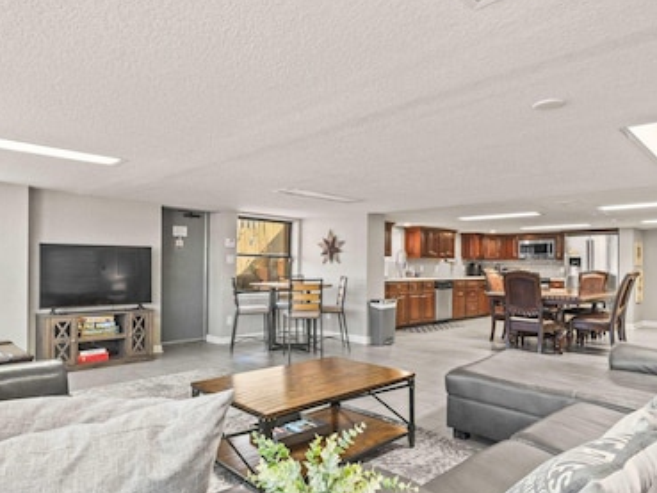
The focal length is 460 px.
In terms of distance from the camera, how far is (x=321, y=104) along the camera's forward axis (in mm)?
2537

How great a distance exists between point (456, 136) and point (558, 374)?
1691 mm

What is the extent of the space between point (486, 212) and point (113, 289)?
558 centimetres

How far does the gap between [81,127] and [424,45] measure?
2192 millimetres

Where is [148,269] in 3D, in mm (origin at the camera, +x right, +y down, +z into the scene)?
(-2446, 326, 6060)

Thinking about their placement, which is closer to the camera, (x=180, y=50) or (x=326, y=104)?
(x=180, y=50)

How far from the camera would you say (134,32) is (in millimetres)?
1769

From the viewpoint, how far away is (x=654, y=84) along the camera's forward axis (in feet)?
7.48

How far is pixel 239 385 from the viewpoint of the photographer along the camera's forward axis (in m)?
2.74

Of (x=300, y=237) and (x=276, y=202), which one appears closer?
(x=276, y=202)

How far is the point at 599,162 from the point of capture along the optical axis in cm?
383

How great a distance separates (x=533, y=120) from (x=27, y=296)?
17.4 feet

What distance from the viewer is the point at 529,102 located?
8.24ft

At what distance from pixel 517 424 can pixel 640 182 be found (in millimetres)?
3126

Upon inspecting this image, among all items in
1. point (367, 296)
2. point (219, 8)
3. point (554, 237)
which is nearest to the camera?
point (219, 8)

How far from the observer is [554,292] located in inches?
268

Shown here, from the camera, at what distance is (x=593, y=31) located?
1.79 meters

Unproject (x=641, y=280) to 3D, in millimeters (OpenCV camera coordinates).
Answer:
(6341, 723, 9635)

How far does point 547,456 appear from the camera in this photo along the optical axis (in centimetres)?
183

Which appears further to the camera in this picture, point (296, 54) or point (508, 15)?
point (296, 54)

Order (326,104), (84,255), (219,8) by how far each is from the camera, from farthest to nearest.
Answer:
(84,255) > (326,104) > (219,8)

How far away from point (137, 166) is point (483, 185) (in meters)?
3.39

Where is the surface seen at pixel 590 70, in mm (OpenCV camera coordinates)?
(1143, -767, 2125)
